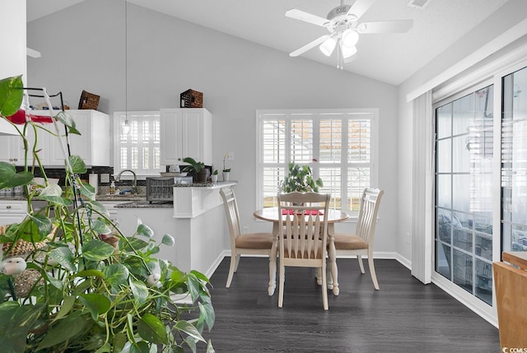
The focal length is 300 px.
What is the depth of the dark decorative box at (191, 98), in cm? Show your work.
Opposite edges: (179, 98), (203, 98)
True span: about 33.0 cm
Span in pixels = 203 - 179 = 24 px
Depth = focal length * true span / span in pixels = 300 * 33.0 / 24 = 412.5 cm
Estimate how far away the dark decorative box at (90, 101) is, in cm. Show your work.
Opposite edges: (79, 99), (99, 103)
True span: about 28.5 cm
Span in pixels = sqrt((99 - 79)^2 + (103 - 99)^2) = 20 px
Depth = focal length * true span / span in pixels = 300 * 28.5 / 20 = 427.5 cm
